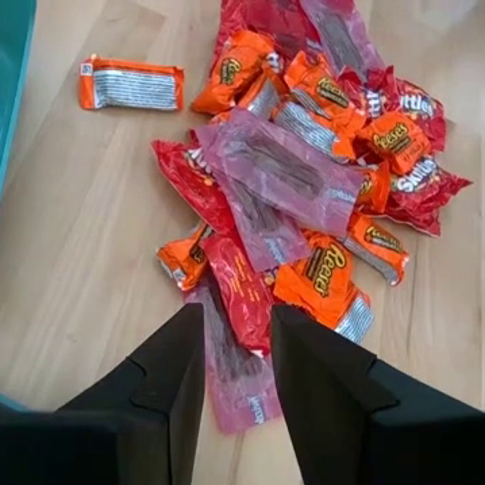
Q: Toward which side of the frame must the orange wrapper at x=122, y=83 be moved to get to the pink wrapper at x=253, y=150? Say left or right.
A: Right.
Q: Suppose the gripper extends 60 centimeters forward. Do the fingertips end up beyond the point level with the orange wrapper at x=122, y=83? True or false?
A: True.
